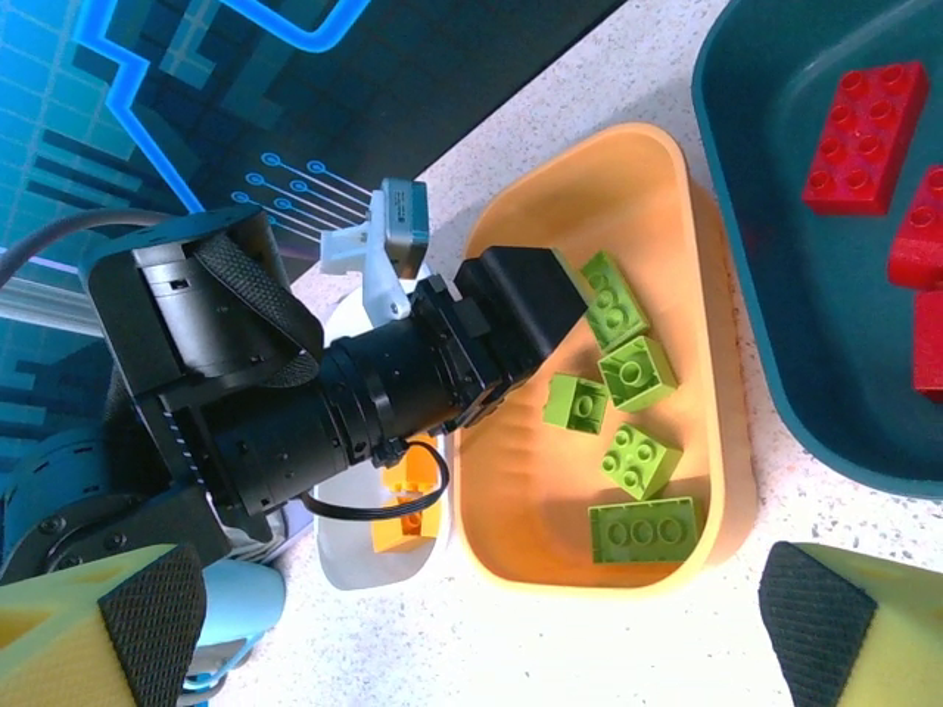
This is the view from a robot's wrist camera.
[request] To slide the red bricks away from the centre of the photo, which side of it should I push, right or left?
[reply] left
[request] If the photo were rotated 180 degrees, which side would the dark teal tub at pixel (766, 339) end up on, left or right?
[reply] left
[request] If a plan requires the red bricks to be left of the gripper in the camera view, is that requirement met?
[reply] no
